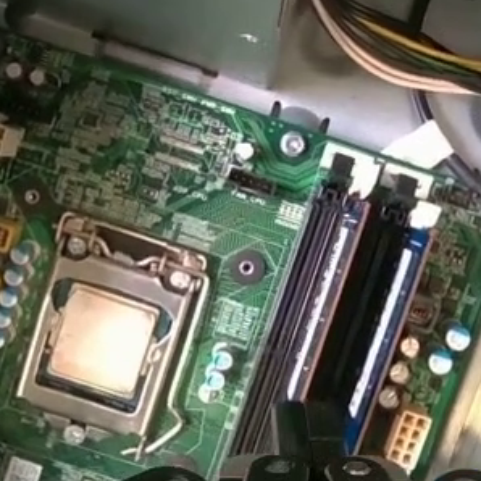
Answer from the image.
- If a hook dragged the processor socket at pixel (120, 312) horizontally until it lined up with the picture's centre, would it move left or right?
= right
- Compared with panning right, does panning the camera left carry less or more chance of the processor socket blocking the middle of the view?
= more
